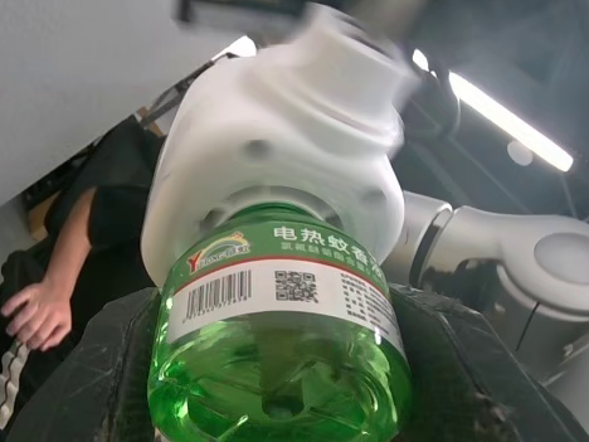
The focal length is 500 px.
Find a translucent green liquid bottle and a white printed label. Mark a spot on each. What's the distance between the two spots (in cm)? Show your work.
Translucent green liquid bottle: at (278, 373), depth ≈ 7.5 cm
White printed label: at (268, 285), depth ≈ 7.1 cm
Offset across the image ≈ 1.4 cm
Depth offset = 7.5 − 7.1 = 0.4 cm
Total distance = √(offset across the image² + depth offset²) = √(1.4² + 0.4²) = 1.5 cm
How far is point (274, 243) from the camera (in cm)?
7.9
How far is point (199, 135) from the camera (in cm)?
9.8
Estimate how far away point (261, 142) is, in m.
0.096
